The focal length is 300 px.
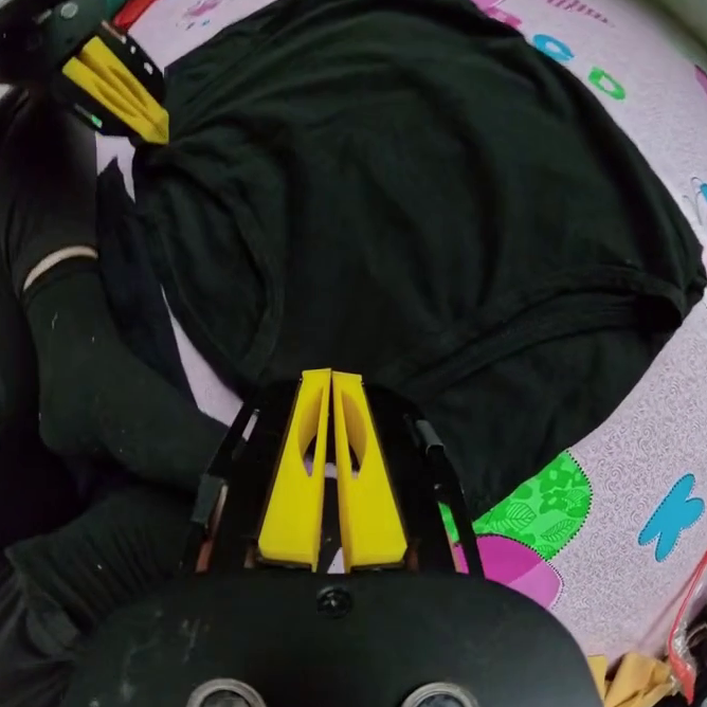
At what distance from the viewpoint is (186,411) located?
17.0cm

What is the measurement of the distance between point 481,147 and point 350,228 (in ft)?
0.396

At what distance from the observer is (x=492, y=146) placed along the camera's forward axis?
18.3 cm

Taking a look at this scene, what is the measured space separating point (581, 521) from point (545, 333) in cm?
16.4

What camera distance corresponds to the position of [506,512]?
196mm

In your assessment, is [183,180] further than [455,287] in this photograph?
Yes

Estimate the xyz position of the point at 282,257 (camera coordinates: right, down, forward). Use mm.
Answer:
(-54, -74, 218)

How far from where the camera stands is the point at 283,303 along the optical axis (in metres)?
0.219

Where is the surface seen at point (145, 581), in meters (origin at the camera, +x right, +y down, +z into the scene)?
(-0.164, 0.180, 0.154)

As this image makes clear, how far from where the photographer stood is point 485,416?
0.190 m

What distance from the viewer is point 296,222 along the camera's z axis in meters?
0.215

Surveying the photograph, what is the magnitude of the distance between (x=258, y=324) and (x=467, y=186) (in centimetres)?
18.8

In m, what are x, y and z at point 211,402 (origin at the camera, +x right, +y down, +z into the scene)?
(-0.124, 0.042, 0.237)

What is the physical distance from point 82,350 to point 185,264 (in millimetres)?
119

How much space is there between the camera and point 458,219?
19.2 centimetres

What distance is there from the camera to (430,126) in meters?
0.192

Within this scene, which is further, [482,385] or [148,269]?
[148,269]

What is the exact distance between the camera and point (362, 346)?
0.684 feet

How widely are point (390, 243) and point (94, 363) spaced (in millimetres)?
244

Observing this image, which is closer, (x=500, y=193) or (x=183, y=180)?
(x=500, y=193)

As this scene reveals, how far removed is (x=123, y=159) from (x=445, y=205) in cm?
38.6
